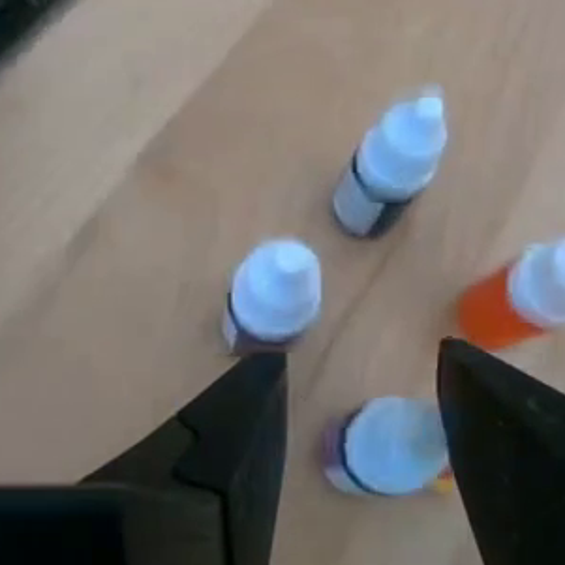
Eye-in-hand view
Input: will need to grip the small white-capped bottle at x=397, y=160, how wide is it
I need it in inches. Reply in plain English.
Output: Side to side, the width of the small white-capped bottle at x=397, y=160 is about 0.7 inches.
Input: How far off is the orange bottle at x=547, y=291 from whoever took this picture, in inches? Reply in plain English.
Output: The distance between the lens and the orange bottle at x=547, y=291 is 5.1 inches.
